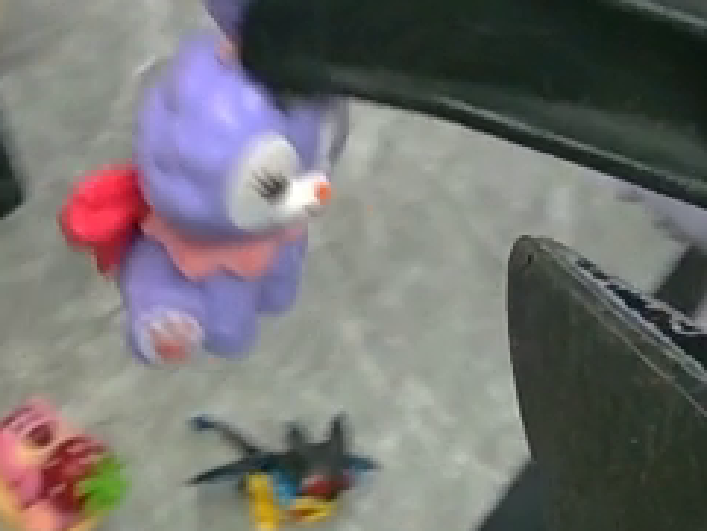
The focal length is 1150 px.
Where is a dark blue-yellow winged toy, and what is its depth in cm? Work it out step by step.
Location: (300, 479)
Endpoints: (201, 473), (359, 476)
Apparent size = √((359 - 201)² + (476 - 473)²) = 158 px
Actual size ≈ 7.1 cm
Depth = focal length × actual size / apparent size = 1150 × 7.1 / 158 = 51.7 cm
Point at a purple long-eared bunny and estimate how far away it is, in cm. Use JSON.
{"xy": [198, 227], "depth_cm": 16.6}
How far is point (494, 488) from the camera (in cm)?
58.8
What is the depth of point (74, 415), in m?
0.540
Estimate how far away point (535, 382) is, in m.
0.135
